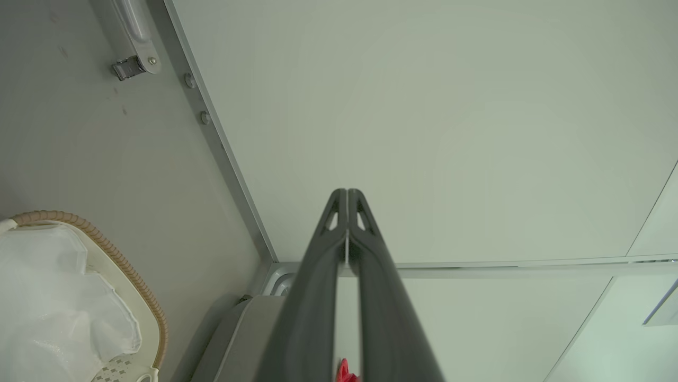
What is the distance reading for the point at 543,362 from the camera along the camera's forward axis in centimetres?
105.2

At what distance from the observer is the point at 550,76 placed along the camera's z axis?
1.648ft

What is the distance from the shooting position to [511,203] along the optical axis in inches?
26.66

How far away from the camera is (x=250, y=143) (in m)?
0.695

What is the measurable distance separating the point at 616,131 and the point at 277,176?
31.98 inches

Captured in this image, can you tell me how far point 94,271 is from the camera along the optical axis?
1.082 feet

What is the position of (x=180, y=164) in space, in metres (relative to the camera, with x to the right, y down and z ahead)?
(-0.392, -0.046, 0.634)

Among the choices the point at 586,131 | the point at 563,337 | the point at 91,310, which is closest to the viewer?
the point at 91,310

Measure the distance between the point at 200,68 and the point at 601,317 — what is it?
4.776ft

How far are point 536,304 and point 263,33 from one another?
1183 mm

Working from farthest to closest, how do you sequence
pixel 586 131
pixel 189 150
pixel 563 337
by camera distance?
pixel 563 337
pixel 189 150
pixel 586 131

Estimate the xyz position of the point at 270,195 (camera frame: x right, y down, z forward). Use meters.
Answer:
(-0.207, 0.039, 0.781)

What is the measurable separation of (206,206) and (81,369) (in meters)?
0.421

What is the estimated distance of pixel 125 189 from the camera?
0.493m

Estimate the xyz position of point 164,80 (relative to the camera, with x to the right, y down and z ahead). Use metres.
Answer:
(-0.413, -0.240, 0.598)

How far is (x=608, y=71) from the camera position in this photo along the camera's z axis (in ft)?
1.572

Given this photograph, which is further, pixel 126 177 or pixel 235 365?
pixel 235 365

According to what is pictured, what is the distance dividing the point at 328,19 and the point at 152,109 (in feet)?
1.410

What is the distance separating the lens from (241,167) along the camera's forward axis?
742 millimetres

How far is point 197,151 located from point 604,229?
1.123 metres

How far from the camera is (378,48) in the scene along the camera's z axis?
0.533 m

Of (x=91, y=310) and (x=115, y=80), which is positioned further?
(x=115, y=80)

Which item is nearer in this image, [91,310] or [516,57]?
[91,310]
